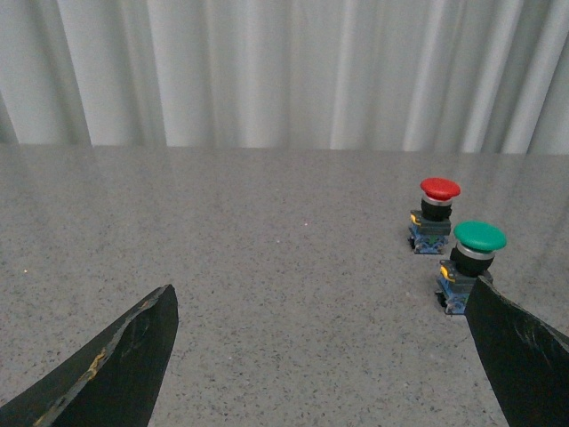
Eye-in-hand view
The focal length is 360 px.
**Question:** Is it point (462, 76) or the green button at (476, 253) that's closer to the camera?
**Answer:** The green button at (476, 253).

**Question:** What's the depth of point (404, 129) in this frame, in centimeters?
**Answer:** 67.7cm.

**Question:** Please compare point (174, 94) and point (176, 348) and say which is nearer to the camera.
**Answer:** Point (176, 348).

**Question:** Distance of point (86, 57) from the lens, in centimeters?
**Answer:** 61.0cm.

